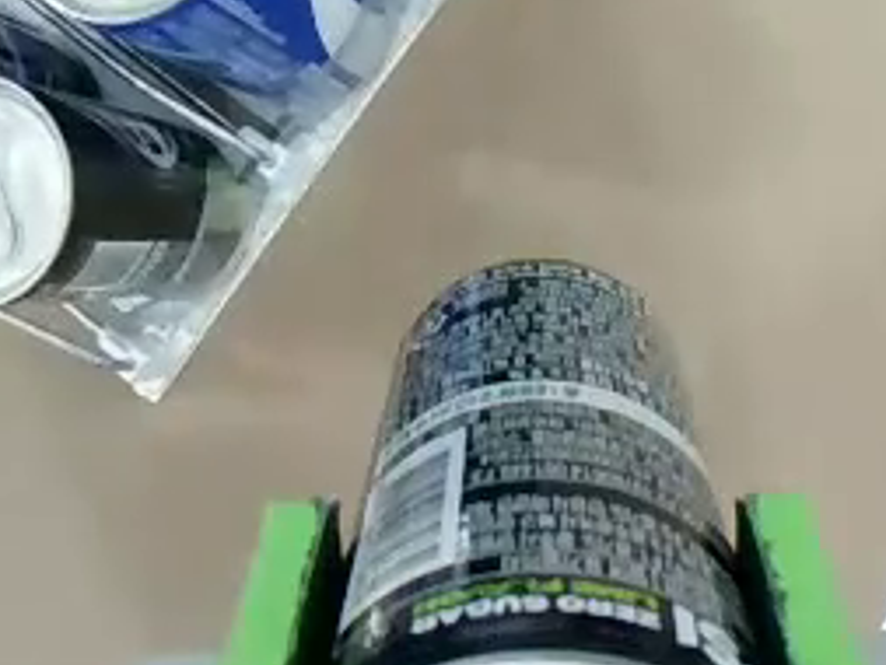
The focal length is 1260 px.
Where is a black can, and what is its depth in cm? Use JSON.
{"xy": [15, 190], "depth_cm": 26.0}
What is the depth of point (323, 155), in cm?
37.7
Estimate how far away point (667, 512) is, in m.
0.131
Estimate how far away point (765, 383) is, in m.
0.362
